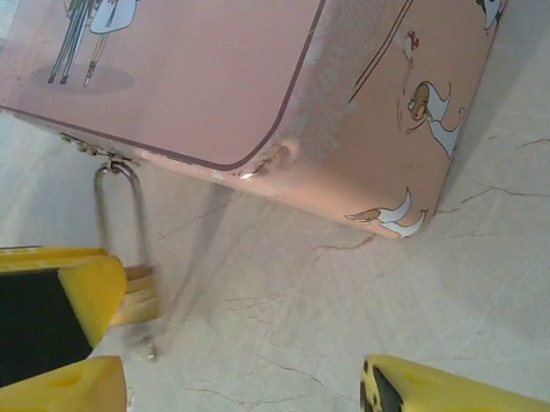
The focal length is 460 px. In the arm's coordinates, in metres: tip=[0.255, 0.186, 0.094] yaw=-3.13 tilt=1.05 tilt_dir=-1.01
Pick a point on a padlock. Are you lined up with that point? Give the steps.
Padlock: at (140, 309)
Spot straight below the gripper: (410, 379)
Gap right in the picture ≈ -0.142 m
Gap up in the picture ≈ 0.039 m
Picture right, in the arm's axes = (cos(yaw), sin(yaw)) = (cos(-3.13), sin(-3.13)) = (-1.000, -0.012)
Picture up, in the arm's axes = (-sin(yaw), cos(yaw)) = (0.012, -1.000)
Move = gap right × picture right + gap up × picture up = -0.142 × (-1.000, -0.012) + 0.039 × (0.012, -1.000) = (0.142, -0.037) m
Target = tip + move = (0.255, 0.186) + (0.142, -0.037) = (0.397, 0.149) m
Distance to move = √(0.142² + (-0.037)²) = 0.147 m
Lined up (within 0.02 m)? 0.147 ≥ 0.02, so no
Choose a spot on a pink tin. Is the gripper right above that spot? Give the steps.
Pink tin: at (298, 67)
Spot straight below the gripper: (410, 379)
Gap right in the picture ≈ 0.022 m, ignoring height (the point only appears left of the landing spot because of the viewpoint)
Gap up in the picture ≈ 0.065 m
Picture right, in the arm's axes = (cos(yaw), sin(yaw)) = (cos(-3.13), sin(-3.13)) = (-1.000, -0.012)
Picture up, in the arm's axes = (-sin(yaw), cos(yaw)) = (0.012, -1.000)
Move = gap right × picture right + gap up × picture up = 0.022 × (-1.000, -0.012) + 0.065 × (0.012, -1.000) = (-0.021, -0.065) m
Target = tip + move = (0.255, 0.186) + (-0.021, -0.065) = (0.234, 0.121) m
Distance to move = √((-0.021)² + (-0.065)²) = 0.068 m
Lined up (within 0.02 m)? 0.068 ≥ 0.02, so no
